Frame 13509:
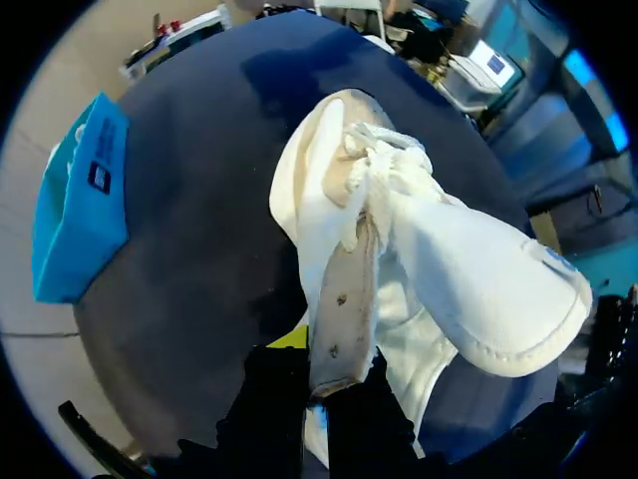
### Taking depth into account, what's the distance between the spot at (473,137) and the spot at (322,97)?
28.5 centimetres

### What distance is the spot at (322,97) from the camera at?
28.5 centimetres

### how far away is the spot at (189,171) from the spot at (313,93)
23.5 centimetres

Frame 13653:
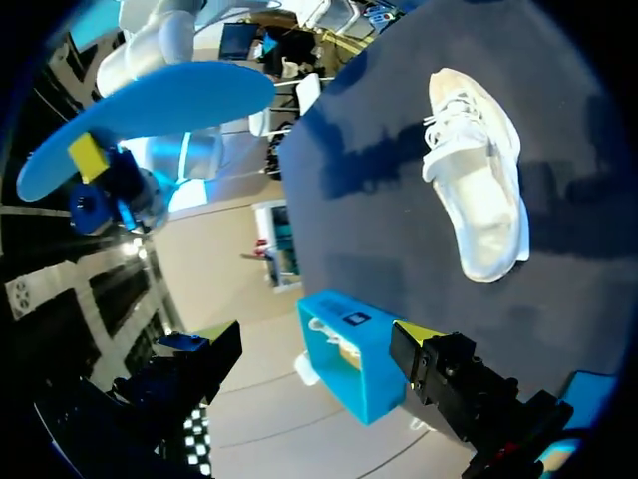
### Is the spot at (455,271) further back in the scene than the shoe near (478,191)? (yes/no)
yes

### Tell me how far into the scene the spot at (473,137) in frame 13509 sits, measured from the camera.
27.3 centimetres

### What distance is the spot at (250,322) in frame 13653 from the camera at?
255.9 centimetres

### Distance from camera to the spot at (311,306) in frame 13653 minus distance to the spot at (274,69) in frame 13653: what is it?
-81.7 centimetres

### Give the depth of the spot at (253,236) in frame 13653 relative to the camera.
231.7 centimetres

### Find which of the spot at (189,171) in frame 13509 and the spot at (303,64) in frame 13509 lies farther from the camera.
the spot at (303,64) in frame 13509

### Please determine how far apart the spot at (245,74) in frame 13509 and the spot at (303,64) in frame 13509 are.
11.9 centimetres

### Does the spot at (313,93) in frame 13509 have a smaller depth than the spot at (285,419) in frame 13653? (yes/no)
yes

